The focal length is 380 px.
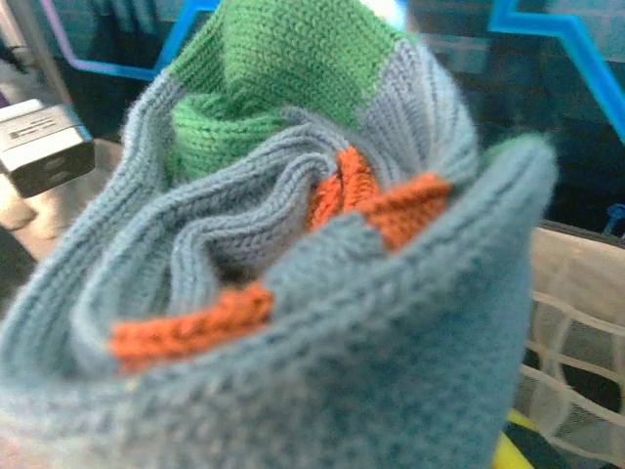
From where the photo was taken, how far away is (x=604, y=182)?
15.44 inches

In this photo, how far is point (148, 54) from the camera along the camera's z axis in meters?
0.585

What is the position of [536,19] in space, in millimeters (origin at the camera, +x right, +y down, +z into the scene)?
(202, -199, 344)

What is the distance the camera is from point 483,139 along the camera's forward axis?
1.393ft

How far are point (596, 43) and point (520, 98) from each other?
0.071 m

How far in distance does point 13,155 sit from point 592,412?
386 mm

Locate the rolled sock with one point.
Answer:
[293, 254]

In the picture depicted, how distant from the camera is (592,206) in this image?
0.411 metres

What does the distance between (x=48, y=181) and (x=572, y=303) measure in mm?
416

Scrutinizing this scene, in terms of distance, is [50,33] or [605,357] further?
[50,33]

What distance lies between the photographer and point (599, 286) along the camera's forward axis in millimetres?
336

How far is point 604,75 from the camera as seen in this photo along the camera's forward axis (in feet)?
1.132

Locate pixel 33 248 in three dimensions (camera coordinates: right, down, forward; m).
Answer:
(-0.382, 0.014, 0.515)

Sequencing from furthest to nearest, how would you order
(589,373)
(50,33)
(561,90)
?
1. (50,33)
2. (561,90)
3. (589,373)

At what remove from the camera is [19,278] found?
159 millimetres

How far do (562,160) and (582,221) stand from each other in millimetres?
78

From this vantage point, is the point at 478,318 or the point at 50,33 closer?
the point at 478,318

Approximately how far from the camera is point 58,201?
0.503 meters
